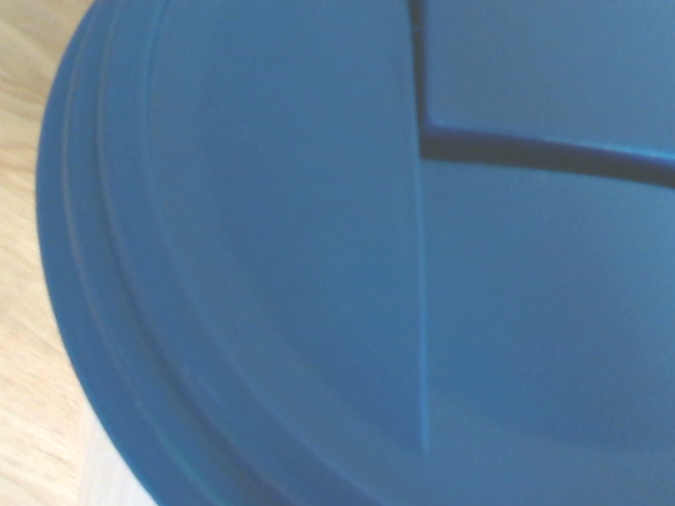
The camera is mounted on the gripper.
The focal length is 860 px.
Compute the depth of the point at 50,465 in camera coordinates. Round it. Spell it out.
sixteen inches

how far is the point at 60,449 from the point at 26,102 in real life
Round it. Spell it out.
six inches

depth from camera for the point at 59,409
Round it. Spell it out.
sixteen inches

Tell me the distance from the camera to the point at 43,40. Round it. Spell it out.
fifteen inches

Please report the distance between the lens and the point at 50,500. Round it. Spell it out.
sixteen inches

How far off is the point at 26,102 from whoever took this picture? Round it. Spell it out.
fifteen inches

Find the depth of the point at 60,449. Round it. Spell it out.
sixteen inches

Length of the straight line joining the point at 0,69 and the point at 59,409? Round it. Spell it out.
six inches

